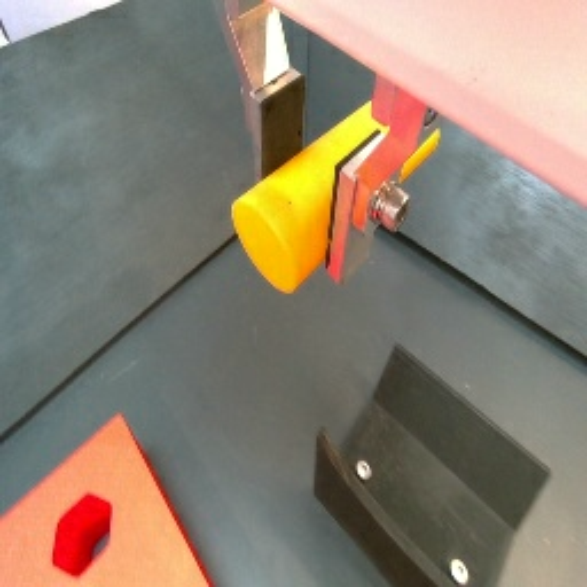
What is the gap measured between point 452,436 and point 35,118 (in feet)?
1.307

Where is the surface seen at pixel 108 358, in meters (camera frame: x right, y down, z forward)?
(-0.167, 0.044, 0.336)

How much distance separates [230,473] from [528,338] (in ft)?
0.936

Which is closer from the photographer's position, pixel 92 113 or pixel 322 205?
pixel 322 205

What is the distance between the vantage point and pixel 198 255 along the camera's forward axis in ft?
1.260

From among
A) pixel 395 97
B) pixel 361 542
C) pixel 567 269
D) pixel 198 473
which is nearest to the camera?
pixel 395 97

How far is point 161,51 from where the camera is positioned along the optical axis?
369 mm

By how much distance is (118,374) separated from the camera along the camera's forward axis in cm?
32.7

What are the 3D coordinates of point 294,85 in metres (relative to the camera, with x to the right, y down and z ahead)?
(0.003, -0.057, 0.130)

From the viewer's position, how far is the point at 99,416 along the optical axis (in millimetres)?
306

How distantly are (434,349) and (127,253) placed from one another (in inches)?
11.78

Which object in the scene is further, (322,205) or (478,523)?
(478,523)

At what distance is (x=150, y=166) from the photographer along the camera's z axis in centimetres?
36.0

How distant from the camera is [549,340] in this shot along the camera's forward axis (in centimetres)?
33.0

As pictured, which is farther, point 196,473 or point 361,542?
point 196,473

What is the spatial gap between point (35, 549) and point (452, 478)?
0.909 ft

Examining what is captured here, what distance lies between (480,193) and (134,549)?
1.222 feet

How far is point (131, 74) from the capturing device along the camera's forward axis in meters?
0.353

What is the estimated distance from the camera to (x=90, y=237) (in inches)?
13.02

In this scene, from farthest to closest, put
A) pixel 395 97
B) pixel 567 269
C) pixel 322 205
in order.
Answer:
pixel 567 269, pixel 322 205, pixel 395 97

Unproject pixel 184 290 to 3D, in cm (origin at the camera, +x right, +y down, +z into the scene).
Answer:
(-10.7, -0.5, 37.6)

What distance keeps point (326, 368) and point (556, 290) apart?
0.216 metres

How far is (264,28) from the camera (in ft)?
0.387
